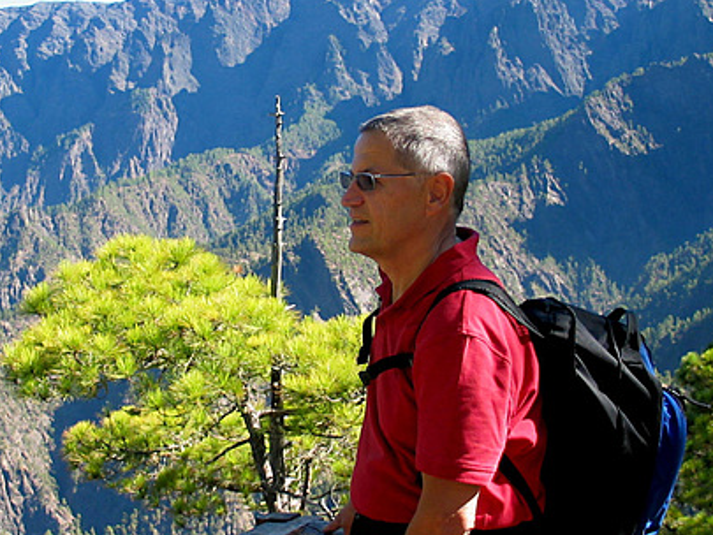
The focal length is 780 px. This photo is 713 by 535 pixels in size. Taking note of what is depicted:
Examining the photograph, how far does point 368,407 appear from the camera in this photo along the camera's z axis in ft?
5.59

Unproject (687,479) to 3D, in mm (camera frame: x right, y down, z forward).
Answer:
(2912, 1881, 7094)

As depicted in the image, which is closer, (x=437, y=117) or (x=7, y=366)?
(x=437, y=117)

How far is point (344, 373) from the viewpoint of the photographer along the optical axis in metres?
5.28

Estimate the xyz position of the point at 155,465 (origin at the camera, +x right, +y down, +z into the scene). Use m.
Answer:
(-1.87, 1.84, 7.03)

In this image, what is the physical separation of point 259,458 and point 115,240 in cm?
245

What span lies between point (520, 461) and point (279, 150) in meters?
7.85

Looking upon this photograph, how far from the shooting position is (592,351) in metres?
1.50

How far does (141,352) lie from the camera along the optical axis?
18.1ft

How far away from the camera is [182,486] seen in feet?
22.3

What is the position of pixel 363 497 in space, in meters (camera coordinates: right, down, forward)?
(0.01, 0.48, 1.63)

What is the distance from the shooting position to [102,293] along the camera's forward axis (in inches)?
223

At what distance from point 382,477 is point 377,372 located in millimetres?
218

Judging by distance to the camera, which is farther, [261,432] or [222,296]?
[261,432]

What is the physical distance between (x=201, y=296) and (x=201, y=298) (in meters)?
0.17

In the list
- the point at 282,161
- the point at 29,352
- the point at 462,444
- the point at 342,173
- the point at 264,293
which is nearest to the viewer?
the point at 462,444

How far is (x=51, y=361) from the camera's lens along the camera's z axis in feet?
16.9

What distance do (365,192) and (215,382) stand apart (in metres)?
4.17

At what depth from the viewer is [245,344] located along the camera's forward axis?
5.42 meters

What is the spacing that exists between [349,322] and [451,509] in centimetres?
481

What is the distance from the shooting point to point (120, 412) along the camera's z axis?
21.5 ft

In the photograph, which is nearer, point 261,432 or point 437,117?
point 437,117

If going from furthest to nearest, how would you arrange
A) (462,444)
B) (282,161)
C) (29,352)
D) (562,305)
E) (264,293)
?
(282,161) → (264,293) → (29,352) → (562,305) → (462,444)
